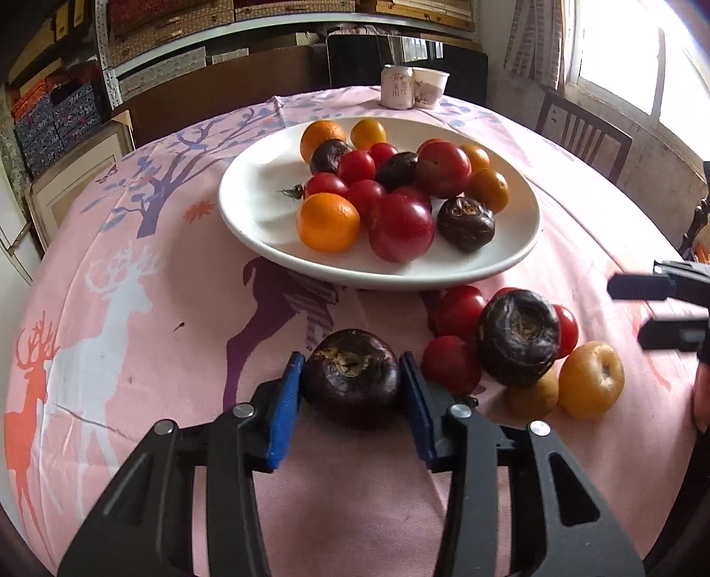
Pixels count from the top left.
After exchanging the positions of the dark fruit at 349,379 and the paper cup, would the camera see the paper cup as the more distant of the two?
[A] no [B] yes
[A]
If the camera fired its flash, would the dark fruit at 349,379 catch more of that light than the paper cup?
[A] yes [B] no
[A]
